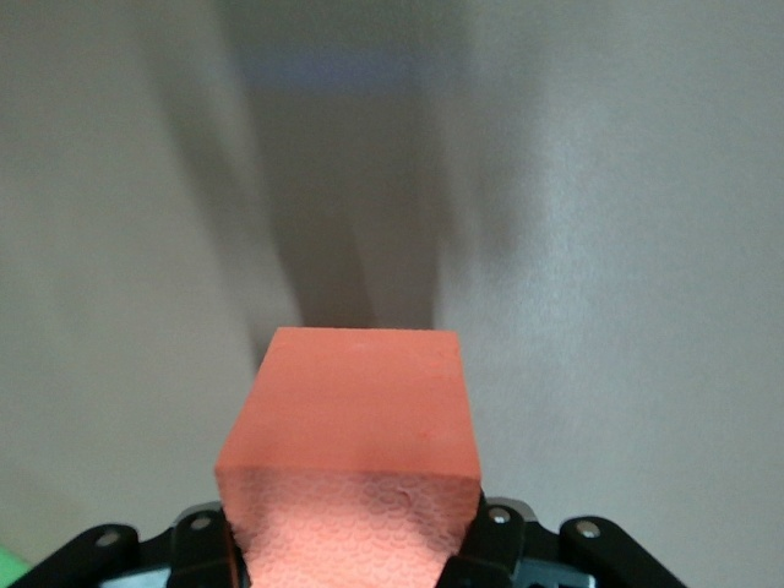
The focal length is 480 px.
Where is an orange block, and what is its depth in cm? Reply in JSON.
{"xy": [347, 468], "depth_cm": 10.0}
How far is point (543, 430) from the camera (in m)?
0.232
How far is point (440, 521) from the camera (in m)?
0.105
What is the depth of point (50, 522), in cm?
32.4
